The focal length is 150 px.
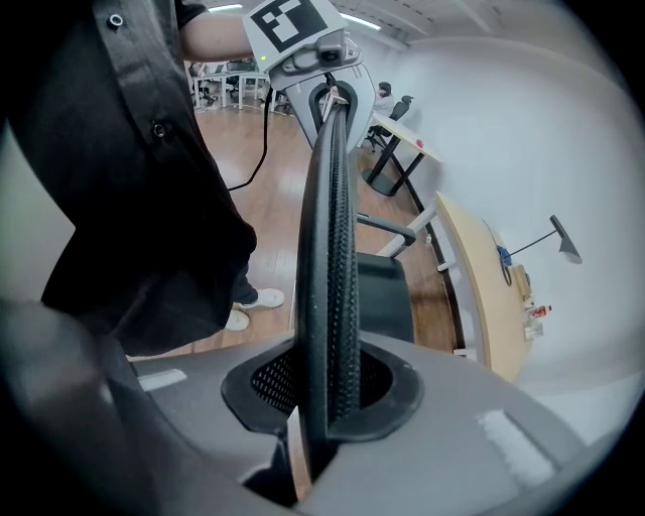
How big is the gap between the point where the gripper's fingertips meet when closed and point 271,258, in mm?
1013

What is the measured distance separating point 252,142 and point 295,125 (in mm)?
1075

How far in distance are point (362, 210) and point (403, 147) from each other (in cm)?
192.7

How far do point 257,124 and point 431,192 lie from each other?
288.0 cm

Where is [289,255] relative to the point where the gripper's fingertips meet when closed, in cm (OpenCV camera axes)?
(-25.8, -3.8, 98.9)

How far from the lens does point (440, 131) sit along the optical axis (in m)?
1.476

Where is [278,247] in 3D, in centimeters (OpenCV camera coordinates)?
(-35.0, -4.5, 109.9)

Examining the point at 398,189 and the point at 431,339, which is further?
the point at 398,189

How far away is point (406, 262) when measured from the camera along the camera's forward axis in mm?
1452

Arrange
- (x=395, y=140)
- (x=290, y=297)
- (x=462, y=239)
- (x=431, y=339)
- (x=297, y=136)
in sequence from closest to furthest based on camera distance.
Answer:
(x=462, y=239), (x=290, y=297), (x=431, y=339), (x=395, y=140), (x=297, y=136)

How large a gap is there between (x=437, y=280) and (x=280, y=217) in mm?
1765

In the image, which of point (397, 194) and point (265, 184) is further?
point (397, 194)

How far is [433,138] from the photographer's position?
162.2 cm

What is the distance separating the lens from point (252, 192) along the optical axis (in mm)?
1256

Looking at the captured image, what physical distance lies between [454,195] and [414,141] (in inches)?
31.06

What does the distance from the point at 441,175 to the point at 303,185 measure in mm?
1769

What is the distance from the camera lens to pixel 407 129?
4.898ft

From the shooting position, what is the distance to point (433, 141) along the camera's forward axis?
5.341ft

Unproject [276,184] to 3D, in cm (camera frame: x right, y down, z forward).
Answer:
(-48.2, -67.1, 137.7)

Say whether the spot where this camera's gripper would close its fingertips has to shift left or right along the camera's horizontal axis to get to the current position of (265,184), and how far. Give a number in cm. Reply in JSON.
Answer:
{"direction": "left", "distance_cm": 57.6}

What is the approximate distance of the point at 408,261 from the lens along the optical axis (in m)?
1.467

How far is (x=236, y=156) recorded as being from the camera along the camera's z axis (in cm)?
143.3

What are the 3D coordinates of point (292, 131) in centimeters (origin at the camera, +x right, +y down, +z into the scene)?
(-53.3, -196.4, 203.5)

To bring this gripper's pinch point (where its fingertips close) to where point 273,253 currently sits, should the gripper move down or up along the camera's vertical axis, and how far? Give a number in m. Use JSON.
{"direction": "up", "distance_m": 0.053}

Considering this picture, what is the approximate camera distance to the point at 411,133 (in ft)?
4.690

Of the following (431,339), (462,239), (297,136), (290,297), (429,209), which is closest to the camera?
(462,239)

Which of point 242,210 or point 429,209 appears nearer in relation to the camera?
point 429,209
